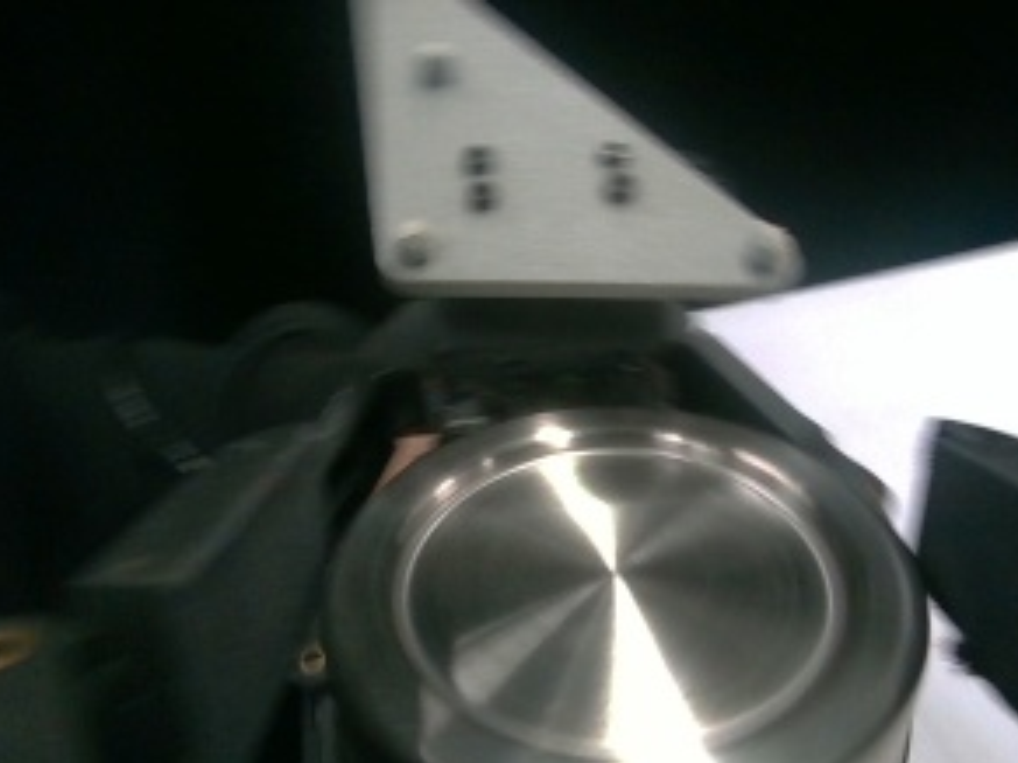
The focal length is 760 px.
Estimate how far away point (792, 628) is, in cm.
7.6
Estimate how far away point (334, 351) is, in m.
0.283
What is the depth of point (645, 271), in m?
0.111
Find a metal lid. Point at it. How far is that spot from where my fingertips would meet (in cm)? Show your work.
Where the fingertips would meet: pixel (611, 463), depth ≈ 11.2 cm
Metal lid: pixel (627, 607), depth ≈ 7.8 cm
Ahead = object depth - fingertip depth = 7.8 - 11.2 = -3.4 cm
Right of the fingertips ≈ -0.1 cm
Down from the fingertips ≈ 1.3 cm
Total distance = sqrt(ahead^2 + right^2 + down^2) = sqrt((-3.4)^2 + (-0.1)^2 + 1.3^2) = 3.6 cm
